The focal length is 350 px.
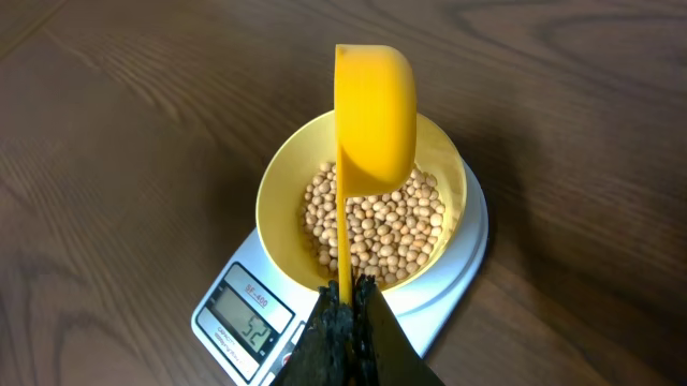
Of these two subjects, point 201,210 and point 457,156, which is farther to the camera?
point 201,210

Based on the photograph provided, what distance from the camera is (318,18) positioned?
41.2 cm

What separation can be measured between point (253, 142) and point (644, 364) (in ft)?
1.094

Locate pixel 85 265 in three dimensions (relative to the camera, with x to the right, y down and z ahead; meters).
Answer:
(-0.253, 0.074, 0.343)

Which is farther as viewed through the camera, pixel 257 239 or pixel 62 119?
pixel 62 119

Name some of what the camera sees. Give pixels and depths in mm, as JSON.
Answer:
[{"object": "bowl", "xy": [281, 177], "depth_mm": 224}, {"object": "bright yellow scoop", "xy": [374, 119], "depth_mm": 124}]

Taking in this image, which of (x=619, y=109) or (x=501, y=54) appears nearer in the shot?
(x=619, y=109)

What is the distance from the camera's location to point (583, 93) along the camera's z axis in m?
0.270

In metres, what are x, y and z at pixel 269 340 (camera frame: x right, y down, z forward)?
(-0.048, 0.101, 0.236)

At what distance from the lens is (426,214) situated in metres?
0.213

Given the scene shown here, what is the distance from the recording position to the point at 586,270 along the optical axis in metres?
0.216

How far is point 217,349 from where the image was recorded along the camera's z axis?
248 mm

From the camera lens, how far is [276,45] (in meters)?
0.413

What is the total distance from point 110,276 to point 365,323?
34.1 centimetres

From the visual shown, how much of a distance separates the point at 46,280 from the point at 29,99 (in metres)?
0.348

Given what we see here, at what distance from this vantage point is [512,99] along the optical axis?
0.940 ft

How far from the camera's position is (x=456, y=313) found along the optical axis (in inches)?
8.93

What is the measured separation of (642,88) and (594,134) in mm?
54
